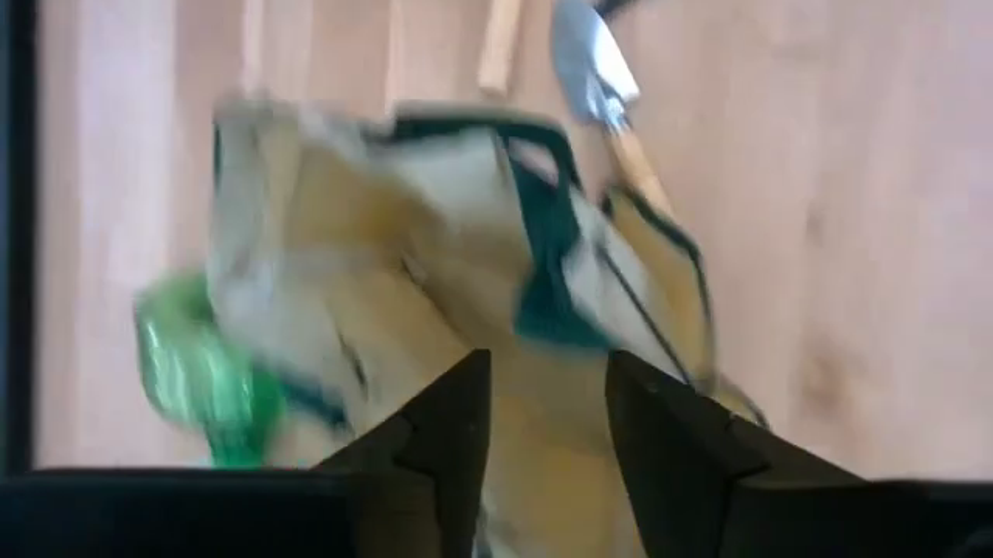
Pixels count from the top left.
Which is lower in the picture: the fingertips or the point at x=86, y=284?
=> the fingertips
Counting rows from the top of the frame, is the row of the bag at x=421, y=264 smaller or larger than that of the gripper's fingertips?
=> smaller
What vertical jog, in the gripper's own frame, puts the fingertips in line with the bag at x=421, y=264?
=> down 2.8 cm
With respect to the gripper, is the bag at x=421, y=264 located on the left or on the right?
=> left
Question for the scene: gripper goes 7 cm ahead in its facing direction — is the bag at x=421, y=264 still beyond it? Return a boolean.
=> true
